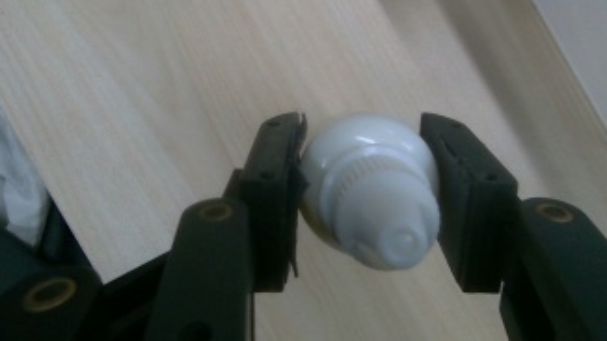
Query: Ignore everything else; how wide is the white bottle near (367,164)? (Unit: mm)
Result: 27 mm
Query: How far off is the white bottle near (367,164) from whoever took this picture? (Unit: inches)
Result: 3.1 in
